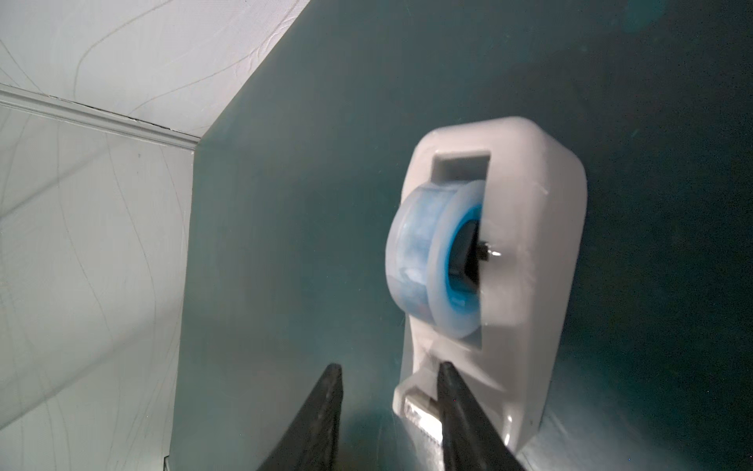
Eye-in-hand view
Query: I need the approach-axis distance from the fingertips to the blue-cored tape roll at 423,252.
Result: Estimated 1 cm.
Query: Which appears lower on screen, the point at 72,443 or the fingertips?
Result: In the picture, the point at 72,443 appears lower than the fingertips.
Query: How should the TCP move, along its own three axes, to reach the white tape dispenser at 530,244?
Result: About 4 cm to the right, 5 cm up and 1 cm forward.
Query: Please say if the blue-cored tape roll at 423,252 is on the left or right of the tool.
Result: From what I can see, right.
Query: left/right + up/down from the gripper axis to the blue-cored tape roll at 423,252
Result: The in-plane displacement from the gripper axis to the blue-cored tape roll at 423,252 amounts to 1 cm to the right and 4 cm up.
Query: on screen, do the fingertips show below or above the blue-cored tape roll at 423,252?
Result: The fingertips appear below the blue-cored tape roll at 423,252 in the photo.
